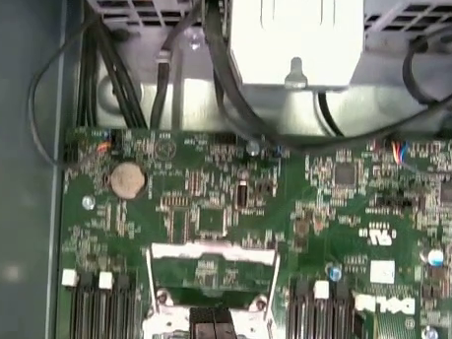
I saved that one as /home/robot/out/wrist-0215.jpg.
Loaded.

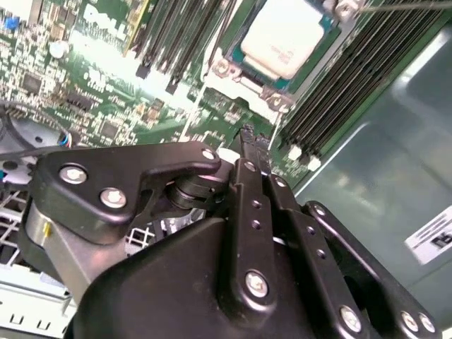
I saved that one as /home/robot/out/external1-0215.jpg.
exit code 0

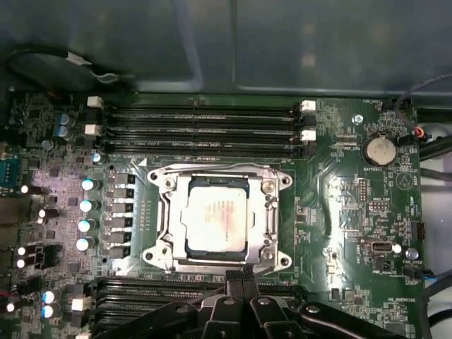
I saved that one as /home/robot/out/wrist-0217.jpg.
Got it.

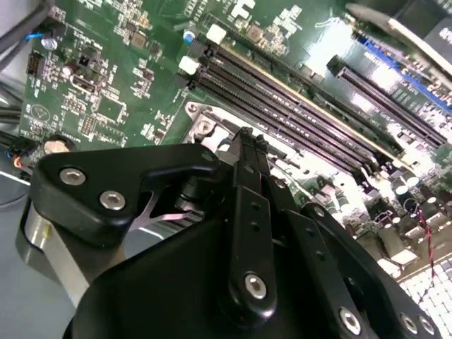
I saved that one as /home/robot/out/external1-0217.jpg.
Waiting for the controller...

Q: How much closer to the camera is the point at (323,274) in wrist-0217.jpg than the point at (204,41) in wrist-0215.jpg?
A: 5 centimeters
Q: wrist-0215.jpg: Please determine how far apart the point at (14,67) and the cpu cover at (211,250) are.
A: 12 centimeters
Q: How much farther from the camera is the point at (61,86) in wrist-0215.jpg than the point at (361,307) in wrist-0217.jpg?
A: 3 centimeters
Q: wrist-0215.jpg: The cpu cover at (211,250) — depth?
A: 18 centimeters
